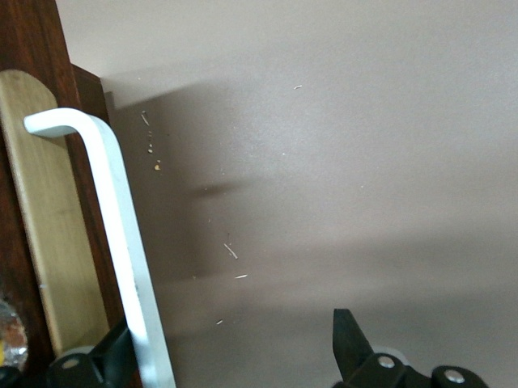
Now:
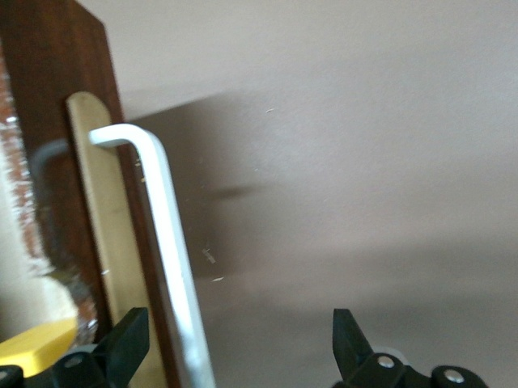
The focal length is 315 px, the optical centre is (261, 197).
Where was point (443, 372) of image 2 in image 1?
on the gripper
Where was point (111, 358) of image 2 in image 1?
on the gripper
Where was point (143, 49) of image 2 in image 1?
[155, 21]
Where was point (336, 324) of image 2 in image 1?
on the gripper
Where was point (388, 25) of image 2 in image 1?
out of view
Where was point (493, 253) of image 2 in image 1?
out of view
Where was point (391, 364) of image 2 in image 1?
on the gripper
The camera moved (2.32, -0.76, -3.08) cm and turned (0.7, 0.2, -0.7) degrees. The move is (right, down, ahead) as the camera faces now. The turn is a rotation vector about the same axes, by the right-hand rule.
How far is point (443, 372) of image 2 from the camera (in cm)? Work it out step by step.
Same point in image 1: it moves with the camera, so can't triangulate
Depth by eye ~ 9.7 cm
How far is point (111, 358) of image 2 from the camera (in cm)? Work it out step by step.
Same point in image 1: it moves with the camera, so can't triangulate
Depth by eye ~ 11.5 cm
